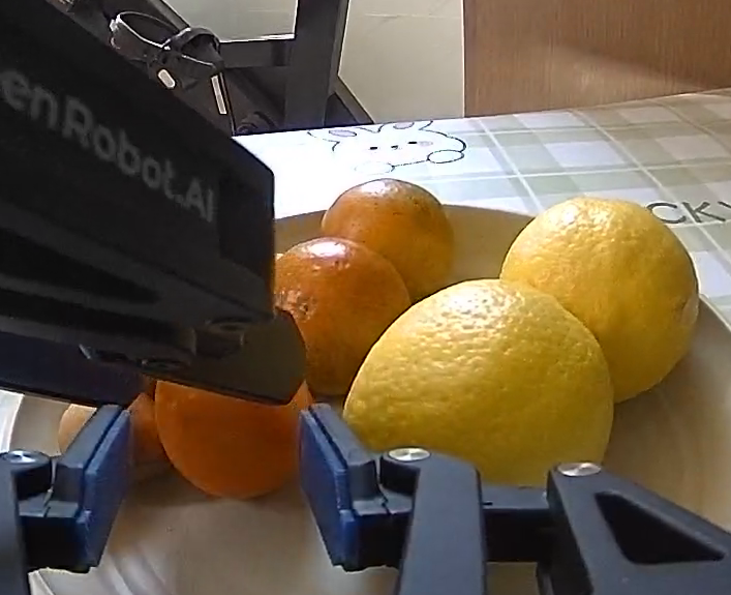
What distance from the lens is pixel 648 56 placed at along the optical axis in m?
0.531

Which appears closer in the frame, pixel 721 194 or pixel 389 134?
pixel 721 194

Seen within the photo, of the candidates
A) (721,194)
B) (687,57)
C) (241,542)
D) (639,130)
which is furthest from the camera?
(687,57)

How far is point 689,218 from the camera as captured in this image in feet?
1.104

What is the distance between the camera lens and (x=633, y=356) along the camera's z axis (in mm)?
192

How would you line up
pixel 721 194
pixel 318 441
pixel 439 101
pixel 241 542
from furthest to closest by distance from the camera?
pixel 439 101 > pixel 721 194 > pixel 241 542 > pixel 318 441

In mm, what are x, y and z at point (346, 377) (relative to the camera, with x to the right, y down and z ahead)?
(-5, 22, 214)

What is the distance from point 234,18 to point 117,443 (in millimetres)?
1346

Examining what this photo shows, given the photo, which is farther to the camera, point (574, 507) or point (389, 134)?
point (389, 134)

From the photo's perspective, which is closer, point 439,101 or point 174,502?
point 174,502

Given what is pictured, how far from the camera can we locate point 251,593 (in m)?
0.176

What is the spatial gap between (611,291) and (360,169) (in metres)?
0.224

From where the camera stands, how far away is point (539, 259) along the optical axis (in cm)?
20.5

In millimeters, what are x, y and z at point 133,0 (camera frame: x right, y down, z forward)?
(-328, -435, 1037)

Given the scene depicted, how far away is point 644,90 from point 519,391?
0.469m

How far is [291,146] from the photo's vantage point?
0.427 meters

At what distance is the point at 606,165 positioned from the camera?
0.389 metres

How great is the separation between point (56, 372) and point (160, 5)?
1000mm

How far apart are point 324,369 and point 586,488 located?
127mm

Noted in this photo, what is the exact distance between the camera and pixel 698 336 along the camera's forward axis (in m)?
0.218

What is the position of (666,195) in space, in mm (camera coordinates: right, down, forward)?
(150, -47, 359)

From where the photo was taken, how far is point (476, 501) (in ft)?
0.303

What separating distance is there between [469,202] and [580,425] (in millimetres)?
215
